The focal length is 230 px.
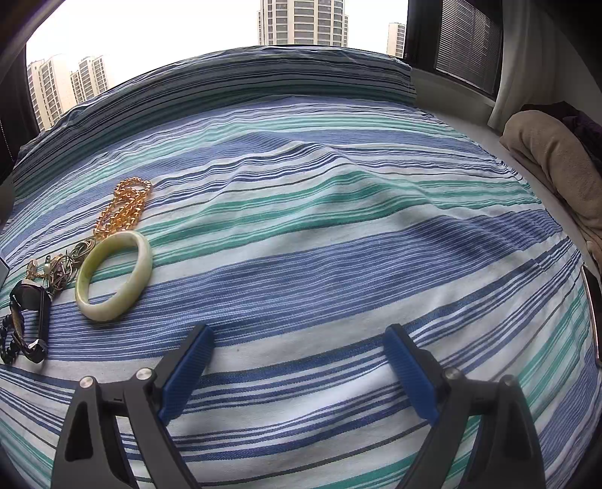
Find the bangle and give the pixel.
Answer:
(113, 277)

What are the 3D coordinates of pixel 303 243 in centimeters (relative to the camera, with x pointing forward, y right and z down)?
(15.2, 0.4, -1.1)

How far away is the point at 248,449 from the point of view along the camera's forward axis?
0.076m

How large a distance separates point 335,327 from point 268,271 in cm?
5.2

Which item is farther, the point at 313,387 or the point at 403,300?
the point at 403,300

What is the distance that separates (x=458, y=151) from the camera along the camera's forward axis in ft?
0.923

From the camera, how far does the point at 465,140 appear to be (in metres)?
0.332

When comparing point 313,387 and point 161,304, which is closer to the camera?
point 313,387

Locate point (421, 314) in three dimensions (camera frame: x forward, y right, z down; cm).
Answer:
(11.9, 7.3, 3.2)

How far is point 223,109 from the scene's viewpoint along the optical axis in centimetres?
37.0

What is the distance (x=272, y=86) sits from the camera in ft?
1.273

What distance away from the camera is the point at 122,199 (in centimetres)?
19.3

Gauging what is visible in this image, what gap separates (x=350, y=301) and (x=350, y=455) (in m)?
0.084

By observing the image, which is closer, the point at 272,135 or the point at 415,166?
the point at 415,166

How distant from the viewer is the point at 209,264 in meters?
0.143

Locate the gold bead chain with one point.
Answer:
(126,209)

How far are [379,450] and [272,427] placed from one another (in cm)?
5.3

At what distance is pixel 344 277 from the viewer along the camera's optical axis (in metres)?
0.136

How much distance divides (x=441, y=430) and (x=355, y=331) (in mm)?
76
